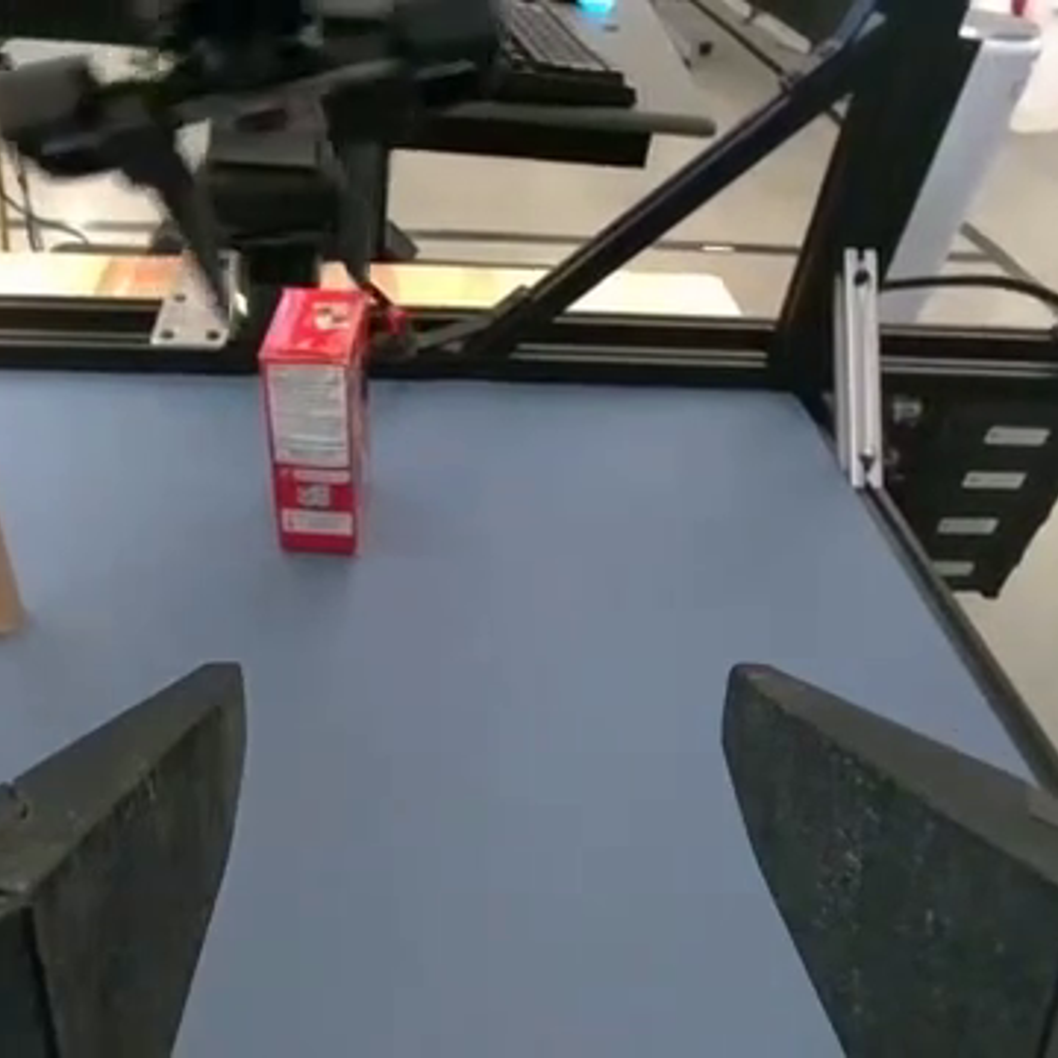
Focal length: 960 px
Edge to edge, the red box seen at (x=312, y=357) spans 4.6 centimetres.
